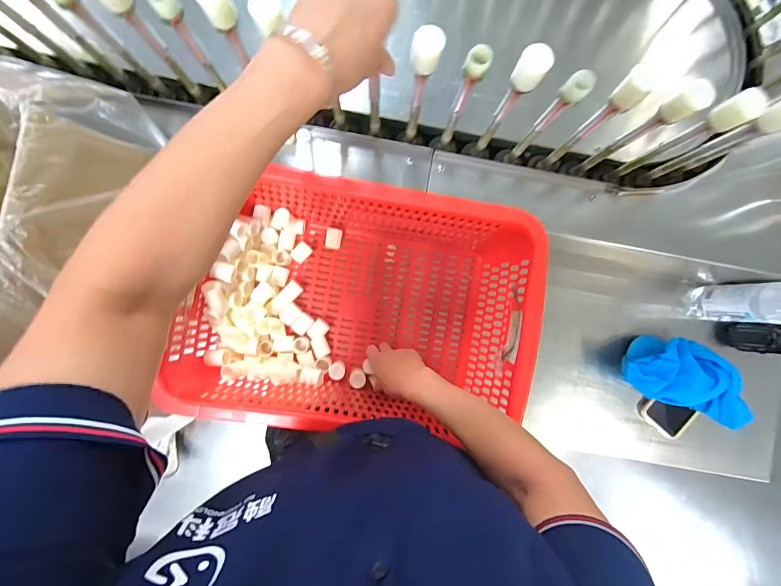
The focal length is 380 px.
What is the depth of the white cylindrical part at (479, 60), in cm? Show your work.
Edges: (485, 44), (470, 79)
Real span ≈ 3.7 cm
Span in the image = sqrt((485 - 470)^2 + (79 - 44)^2) = 38 px
Distance from the camera = focal length * real span / span in the image = 380 * 3.7 / 38 = 37.0 cm
